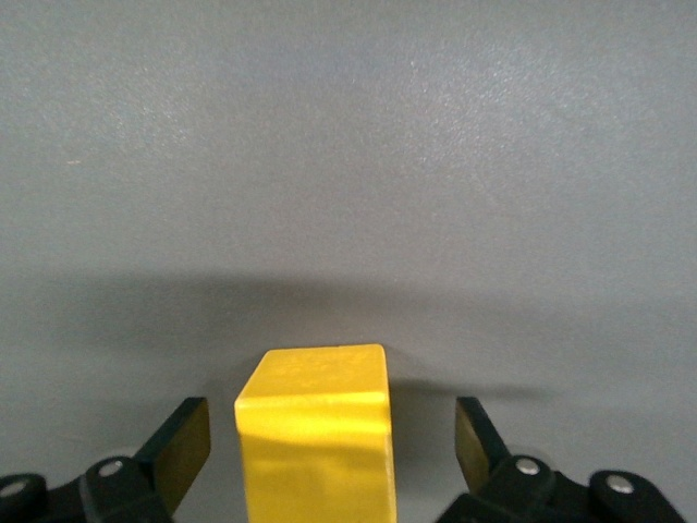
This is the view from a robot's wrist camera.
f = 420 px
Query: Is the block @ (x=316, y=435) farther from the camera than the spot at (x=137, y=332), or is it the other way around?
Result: spot at (x=137, y=332)
